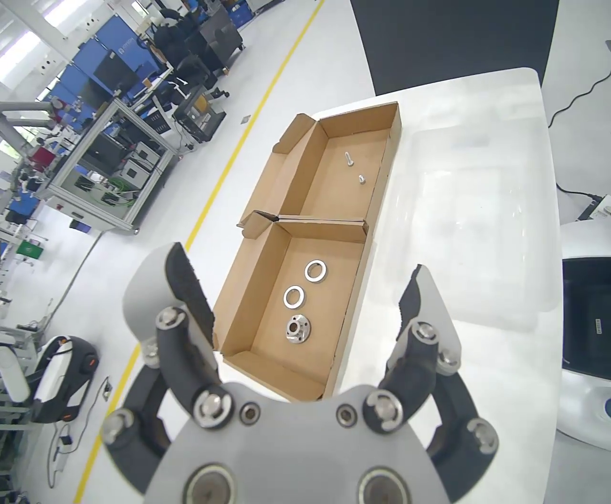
(1) how far away is the metal flange hub @ <296, 329> from the camera in this shot
Measure in cm. Answer in a sentence.
Solution: Its depth is about 46.6 cm.
(2) How far from the camera would you say the surface at <508, 309> is (cm)? Answer in a sentence.
Solution: I'd say 31.7 cm.
(3) What is the distance between the camera and the surface at <83, 402> (cm)? Tell me briefly.
Solution: About 182.3 cm.
(4) In three-dimensional space, how far apart are the metal flange hub @ <296, 329> and the surface at <74, 406> (cm)? Tell me briefly.
Solution: Roughly 258.6 cm in a straight line.
